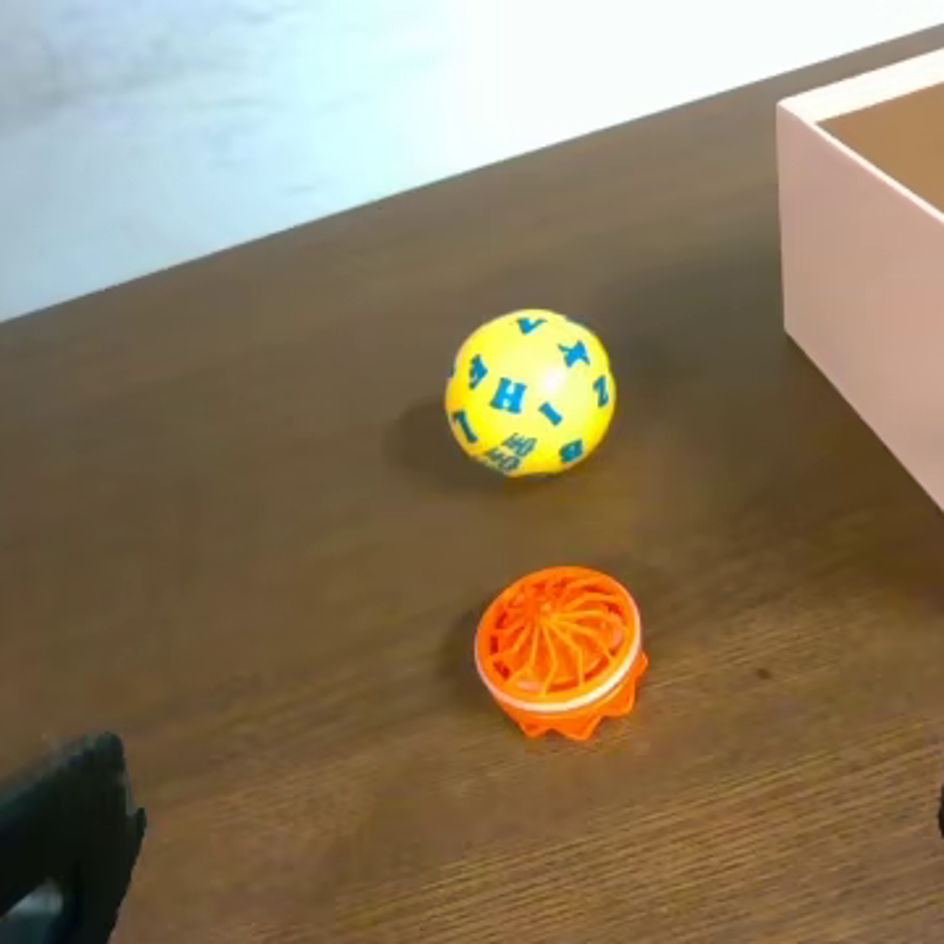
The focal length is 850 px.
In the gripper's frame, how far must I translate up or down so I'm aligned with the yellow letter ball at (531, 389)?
3.4 cm down
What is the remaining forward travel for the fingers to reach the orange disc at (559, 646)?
13.5 cm
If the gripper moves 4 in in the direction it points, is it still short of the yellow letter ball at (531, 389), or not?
Yes
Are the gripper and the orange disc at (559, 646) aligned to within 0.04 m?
No
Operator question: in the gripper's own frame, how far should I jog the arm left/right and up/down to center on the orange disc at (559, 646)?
0.4 cm right, then 8.6 cm down
